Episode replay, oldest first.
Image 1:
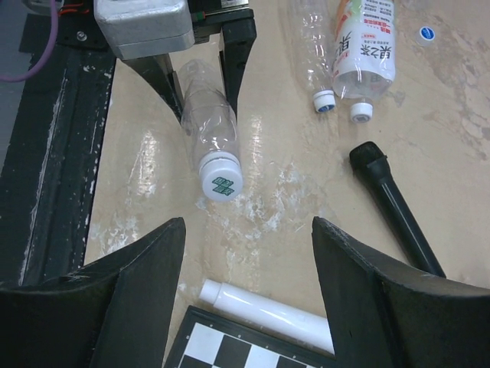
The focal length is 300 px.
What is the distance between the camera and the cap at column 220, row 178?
20.3 centimetres
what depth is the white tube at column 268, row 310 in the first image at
35.7 centimetres
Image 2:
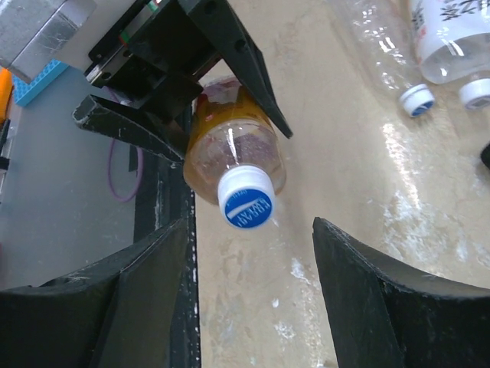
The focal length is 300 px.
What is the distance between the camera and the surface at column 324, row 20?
45.0 centimetres
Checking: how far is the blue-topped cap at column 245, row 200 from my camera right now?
15.0 centimetres
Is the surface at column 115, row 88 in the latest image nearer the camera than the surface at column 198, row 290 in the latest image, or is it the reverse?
the surface at column 115, row 88 in the latest image
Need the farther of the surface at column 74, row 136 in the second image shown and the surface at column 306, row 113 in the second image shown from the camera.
the surface at column 74, row 136 in the second image shown
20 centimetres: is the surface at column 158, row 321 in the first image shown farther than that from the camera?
no
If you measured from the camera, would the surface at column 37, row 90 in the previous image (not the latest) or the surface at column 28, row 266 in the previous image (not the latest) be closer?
the surface at column 28, row 266 in the previous image (not the latest)
